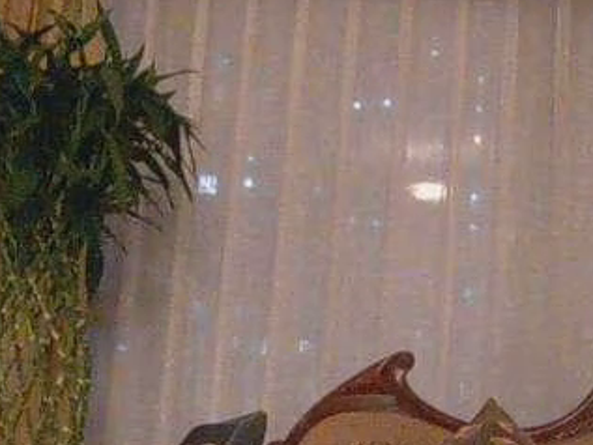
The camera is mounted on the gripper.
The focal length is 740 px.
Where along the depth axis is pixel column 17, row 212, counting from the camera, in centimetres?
198.0
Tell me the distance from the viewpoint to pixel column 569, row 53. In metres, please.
2.629
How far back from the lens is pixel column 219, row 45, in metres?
2.840
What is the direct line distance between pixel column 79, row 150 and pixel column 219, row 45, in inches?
38.9
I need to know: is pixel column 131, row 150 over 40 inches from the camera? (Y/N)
Y
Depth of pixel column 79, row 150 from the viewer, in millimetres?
2017
